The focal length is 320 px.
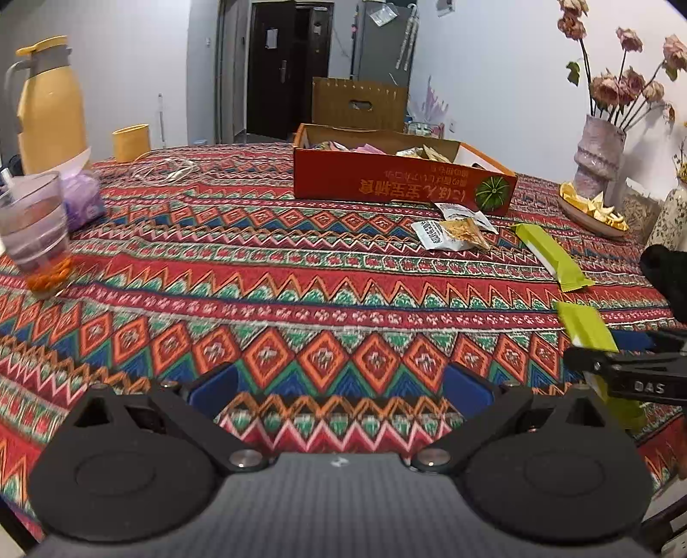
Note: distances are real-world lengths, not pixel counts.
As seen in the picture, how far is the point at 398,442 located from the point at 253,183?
1.358 feet

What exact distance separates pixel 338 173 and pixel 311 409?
30.9 cm

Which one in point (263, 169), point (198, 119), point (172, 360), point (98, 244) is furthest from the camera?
point (198, 119)

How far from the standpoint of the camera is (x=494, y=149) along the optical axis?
1.324 m

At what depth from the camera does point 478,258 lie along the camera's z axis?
0.332 metres

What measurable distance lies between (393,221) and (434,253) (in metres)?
0.078

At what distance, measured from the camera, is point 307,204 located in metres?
0.400

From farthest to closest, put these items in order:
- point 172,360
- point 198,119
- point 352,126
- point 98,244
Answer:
point 198,119 > point 352,126 > point 98,244 > point 172,360

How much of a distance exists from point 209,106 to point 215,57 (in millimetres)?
595

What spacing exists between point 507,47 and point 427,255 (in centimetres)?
149.1

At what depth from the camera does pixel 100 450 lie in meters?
0.049

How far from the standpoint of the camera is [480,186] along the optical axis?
412 mm

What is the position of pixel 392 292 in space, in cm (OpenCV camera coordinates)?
(4.3, 0.5, 27.0)

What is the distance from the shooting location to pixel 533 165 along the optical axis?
3.419 feet

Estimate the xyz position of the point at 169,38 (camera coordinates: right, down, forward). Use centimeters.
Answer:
(-142.4, -204.8, 177.0)

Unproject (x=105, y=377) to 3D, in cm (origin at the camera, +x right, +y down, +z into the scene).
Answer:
(-15.8, 6.1, 16.7)

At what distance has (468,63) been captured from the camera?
1.455 m

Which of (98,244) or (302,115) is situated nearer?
(98,244)

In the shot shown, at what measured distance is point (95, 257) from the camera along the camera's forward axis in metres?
0.272

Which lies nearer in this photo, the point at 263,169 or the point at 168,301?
the point at 168,301

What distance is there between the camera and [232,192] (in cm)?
42.4

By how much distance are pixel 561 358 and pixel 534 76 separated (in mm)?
1299

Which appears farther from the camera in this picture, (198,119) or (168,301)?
(198,119)
